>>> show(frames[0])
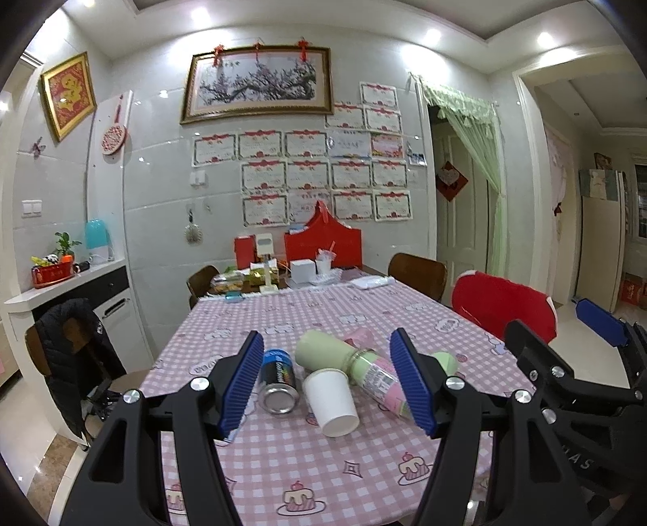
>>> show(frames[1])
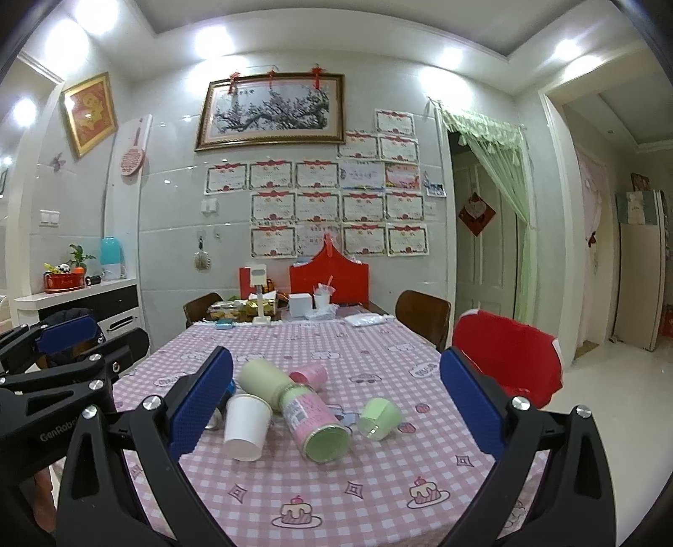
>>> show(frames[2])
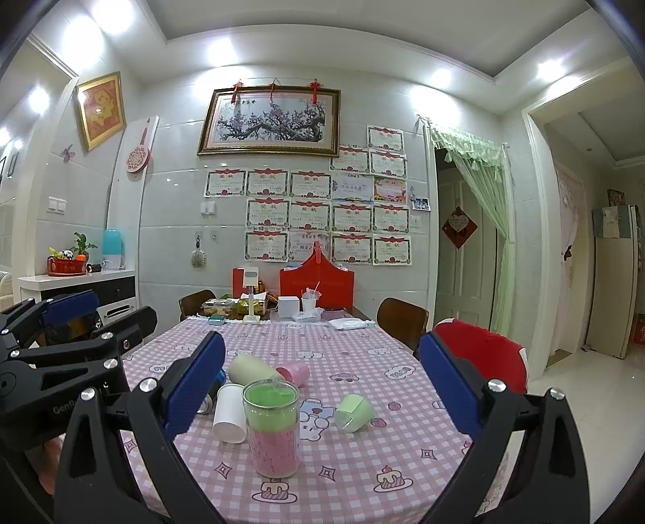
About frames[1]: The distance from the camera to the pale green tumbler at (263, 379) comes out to 0.427 m.
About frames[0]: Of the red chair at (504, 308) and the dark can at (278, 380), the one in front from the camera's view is the dark can.
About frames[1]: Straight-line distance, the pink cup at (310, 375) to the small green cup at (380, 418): 0.182 m.
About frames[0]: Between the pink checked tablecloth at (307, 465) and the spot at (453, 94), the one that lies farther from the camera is the spot at (453, 94).
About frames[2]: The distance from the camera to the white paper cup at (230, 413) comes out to 0.314 m.
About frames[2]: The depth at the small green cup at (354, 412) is 0.349 m.
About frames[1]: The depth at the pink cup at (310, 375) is 0.473 m.
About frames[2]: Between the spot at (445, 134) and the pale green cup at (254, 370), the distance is 2.068 m.
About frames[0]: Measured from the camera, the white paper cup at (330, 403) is 0.310 m away.
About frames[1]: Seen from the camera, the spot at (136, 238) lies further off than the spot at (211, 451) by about 1.065 m.
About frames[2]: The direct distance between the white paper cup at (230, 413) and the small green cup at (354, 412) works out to 0.196 m.
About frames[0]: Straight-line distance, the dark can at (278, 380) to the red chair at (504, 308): 0.751 m.
